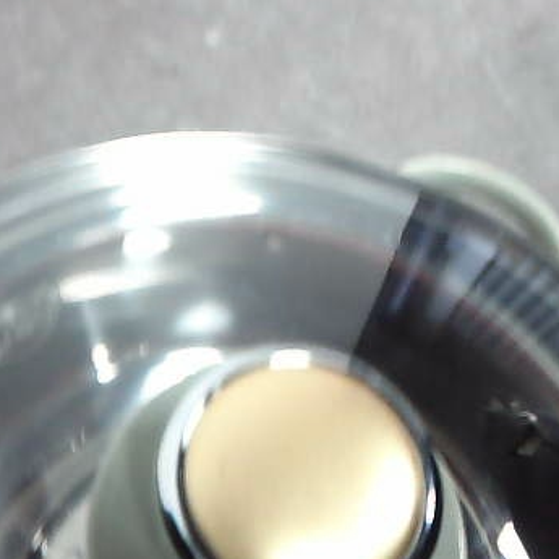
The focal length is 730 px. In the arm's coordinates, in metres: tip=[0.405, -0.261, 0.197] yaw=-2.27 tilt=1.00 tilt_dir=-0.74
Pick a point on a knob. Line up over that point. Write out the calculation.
Knob: at (303, 490)
Where the gripper would land: (239, 420)
Offset right in the image ≈ 0.010 m
Offset up in the image ≈ -0.015 m
Image right, in the arm's axes = (cos(yaw), sin(yaw)) = (cos(-2.27), sin(-2.27)) = (-0.644, -0.765)
Image up, in the arm's axes = (-sin(yaw), cos(yaw)) = (0.765, -0.644)
Move = offset right · image right + offset up · image up = 0.010 · (-0.644, -0.765) + (-0.015) · (0.765, -0.644) = (-0.018, 0.002) m
Target = tip + move = (0.405, -0.261) + (-0.018, 0.002) = (0.387, -0.259) m
Length of the move = √((-0.018)² + 0.002²) = 0.018 m
Lined up before the move (within 0.02 m)? 0.018 < 0.02, so yes
